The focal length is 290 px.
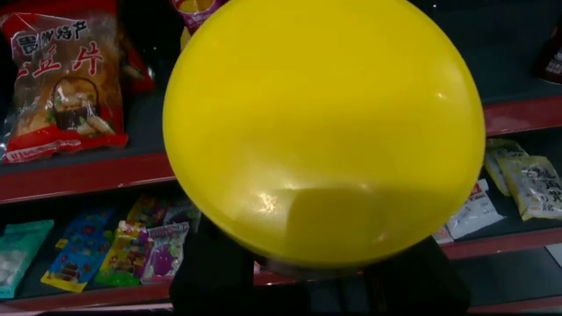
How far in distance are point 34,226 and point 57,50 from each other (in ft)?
2.19

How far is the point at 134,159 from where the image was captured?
37.0 centimetres

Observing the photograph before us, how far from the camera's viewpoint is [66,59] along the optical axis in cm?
39.3

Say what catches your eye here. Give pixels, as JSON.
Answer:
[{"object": "cylindrical chip can", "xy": [325, 123]}]

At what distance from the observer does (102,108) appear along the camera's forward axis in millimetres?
386

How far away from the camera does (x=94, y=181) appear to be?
14.98 inches

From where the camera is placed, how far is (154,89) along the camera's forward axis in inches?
19.22

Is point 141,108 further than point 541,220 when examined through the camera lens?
No

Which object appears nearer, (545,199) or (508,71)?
(508,71)

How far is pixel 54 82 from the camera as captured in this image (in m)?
0.39

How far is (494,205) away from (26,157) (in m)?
0.95

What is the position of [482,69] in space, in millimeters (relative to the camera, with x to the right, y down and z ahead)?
(292, -140, 409)

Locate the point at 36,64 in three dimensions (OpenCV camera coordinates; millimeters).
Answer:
(-347, -145, 401)

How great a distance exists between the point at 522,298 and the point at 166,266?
1127 millimetres

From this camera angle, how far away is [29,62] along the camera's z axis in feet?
1.36

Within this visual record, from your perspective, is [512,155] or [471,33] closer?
[471,33]

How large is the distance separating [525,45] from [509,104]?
17.8 centimetres

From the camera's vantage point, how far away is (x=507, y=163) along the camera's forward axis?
0.77 metres
